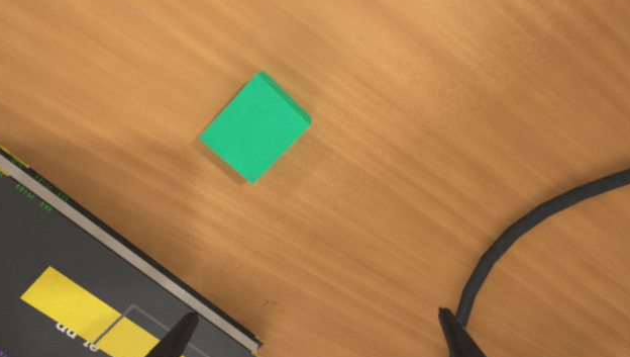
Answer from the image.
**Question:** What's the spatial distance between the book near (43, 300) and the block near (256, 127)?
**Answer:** Somewhere around 3.8 inches.

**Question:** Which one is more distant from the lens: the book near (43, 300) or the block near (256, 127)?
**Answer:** The book is farther.

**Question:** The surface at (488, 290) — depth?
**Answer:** It's 5.8 inches away.

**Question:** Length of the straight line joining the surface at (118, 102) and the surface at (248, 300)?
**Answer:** About 3.2 inches apart.

